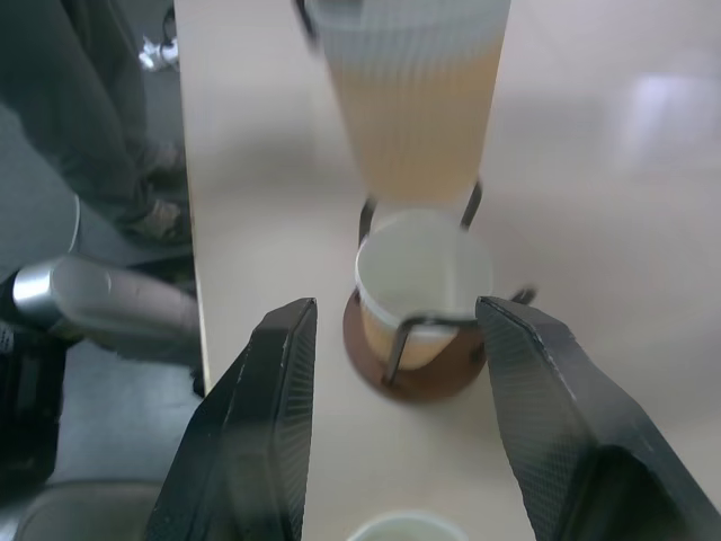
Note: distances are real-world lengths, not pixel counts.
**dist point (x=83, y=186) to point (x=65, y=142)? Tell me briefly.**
I'd say 12.4 centimetres.

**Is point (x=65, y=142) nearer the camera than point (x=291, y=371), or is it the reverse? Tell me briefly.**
Point (x=291, y=371) is nearer.

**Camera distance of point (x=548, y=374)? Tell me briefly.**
It's about 6.9 centimetres away.

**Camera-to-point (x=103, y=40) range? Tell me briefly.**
The camera is 88.3 centimetres from point (x=103, y=40).

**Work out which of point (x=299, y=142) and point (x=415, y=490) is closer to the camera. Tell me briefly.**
Point (x=415, y=490) is closest.

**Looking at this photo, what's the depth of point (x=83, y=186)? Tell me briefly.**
It's about 98.6 centimetres away.

